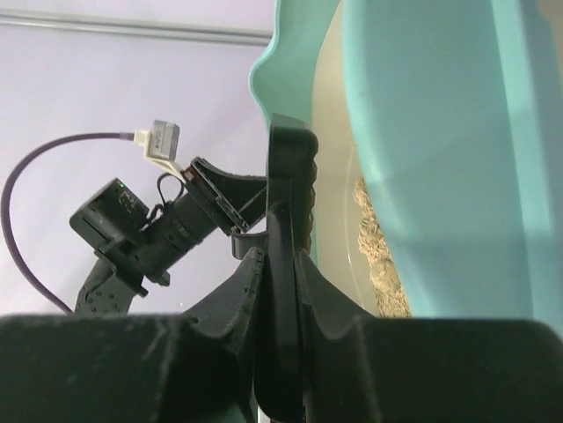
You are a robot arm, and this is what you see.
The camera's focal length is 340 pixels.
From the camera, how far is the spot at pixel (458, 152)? 155 mm.
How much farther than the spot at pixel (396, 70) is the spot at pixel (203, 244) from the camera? 688 mm.
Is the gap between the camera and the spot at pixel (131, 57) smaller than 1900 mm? Yes.
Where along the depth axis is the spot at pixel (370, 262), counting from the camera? 412 mm.
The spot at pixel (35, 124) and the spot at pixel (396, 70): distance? 870 mm.
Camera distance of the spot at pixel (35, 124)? 764 mm.
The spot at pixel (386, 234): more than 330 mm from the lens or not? No.
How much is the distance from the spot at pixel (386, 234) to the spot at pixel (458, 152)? 49 mm.
